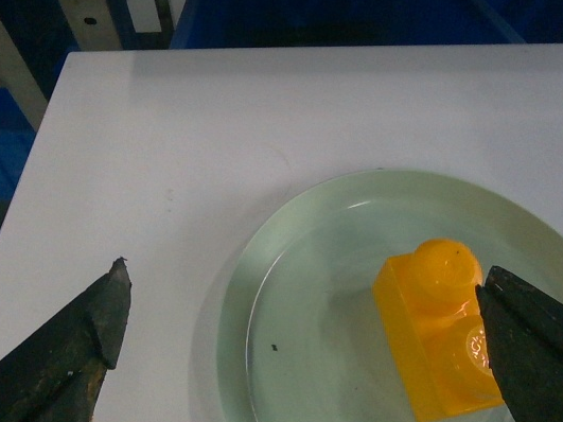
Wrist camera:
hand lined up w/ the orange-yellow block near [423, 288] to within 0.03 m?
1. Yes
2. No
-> 2.
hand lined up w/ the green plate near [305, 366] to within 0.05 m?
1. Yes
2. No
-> 2.
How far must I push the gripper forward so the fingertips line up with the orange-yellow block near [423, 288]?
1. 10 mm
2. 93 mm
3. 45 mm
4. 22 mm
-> 3.
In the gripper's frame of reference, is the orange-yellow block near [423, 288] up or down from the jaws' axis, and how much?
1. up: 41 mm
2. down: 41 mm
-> 2.
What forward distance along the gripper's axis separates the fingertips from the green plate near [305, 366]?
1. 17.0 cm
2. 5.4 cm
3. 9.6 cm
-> 2.
